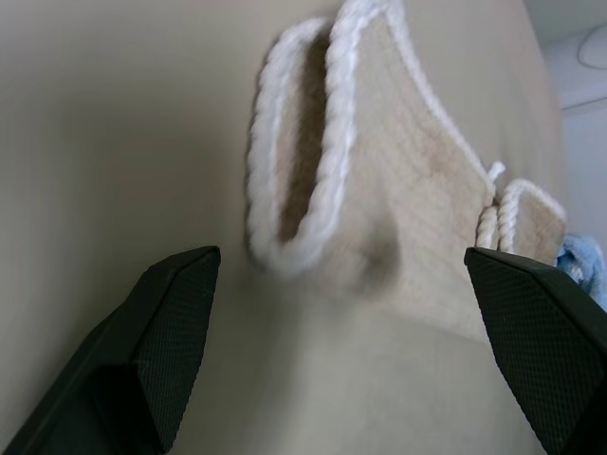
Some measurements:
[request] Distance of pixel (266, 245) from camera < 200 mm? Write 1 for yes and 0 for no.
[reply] 1
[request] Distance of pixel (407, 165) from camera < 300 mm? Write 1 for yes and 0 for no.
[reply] 1
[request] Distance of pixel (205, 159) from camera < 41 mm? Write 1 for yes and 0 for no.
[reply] 0
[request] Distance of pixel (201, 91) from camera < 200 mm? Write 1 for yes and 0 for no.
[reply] 1
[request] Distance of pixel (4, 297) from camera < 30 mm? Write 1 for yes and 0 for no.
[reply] 0
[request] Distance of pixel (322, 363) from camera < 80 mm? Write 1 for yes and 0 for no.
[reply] 0
